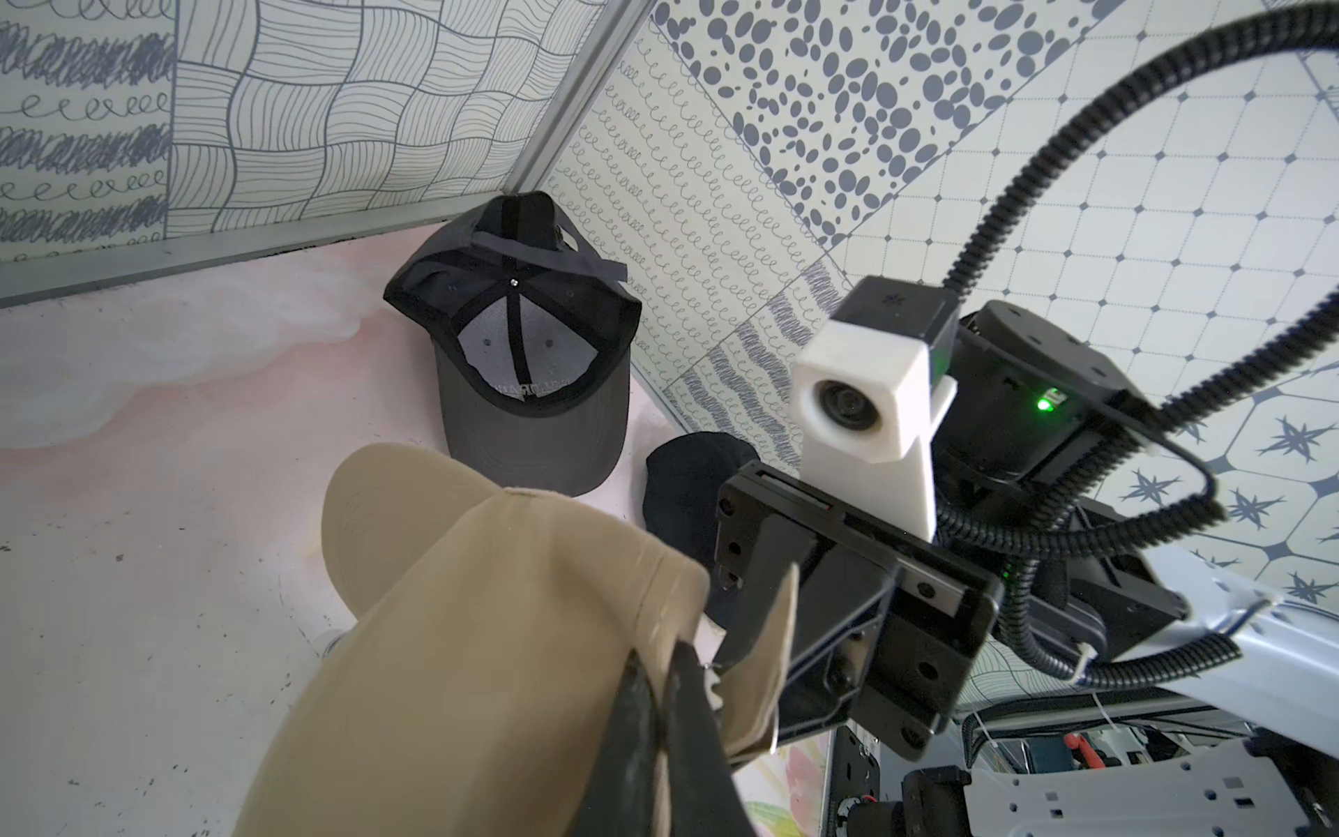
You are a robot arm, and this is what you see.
**Tell me how wide the dark grey baseball cap is. No need to be exact.**
Around 8 inches

